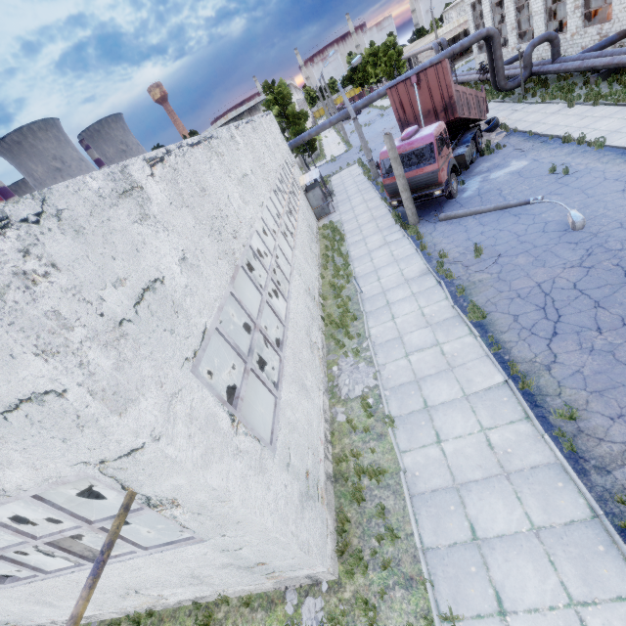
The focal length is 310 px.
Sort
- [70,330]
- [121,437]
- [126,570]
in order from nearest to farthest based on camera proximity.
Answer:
[70,330], [121,437], [126,570]

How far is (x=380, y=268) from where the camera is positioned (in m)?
14.7

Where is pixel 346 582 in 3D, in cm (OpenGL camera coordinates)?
(67, -535, -622)

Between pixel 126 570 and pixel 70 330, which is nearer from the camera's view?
pixel 70 330

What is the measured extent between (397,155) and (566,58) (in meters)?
19.1

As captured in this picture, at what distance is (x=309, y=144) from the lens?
28.9m

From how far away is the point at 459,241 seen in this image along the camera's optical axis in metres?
13.4

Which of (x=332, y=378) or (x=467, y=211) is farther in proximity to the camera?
(x=467, y=211)

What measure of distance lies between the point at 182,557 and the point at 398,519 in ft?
14.0

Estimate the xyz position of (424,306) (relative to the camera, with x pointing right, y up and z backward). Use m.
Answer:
(4.03, 0.23, -11.26)

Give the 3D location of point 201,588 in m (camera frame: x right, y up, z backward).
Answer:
(-2.35, -5.83, -6.62)

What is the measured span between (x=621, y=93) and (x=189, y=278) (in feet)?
78.0

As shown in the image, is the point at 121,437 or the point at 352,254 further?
the point at 352,254

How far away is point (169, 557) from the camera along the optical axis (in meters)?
5.63

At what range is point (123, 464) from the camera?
154 inches

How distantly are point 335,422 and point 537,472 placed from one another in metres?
4.90

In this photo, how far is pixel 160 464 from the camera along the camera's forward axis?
3906mm

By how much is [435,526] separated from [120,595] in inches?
274

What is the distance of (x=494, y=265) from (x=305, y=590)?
11016 millimetres

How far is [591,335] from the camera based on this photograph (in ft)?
25.1

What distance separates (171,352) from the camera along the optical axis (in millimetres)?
4477

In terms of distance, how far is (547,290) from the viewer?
9281 millimetres

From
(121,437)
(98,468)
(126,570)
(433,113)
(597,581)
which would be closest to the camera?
(121,437)
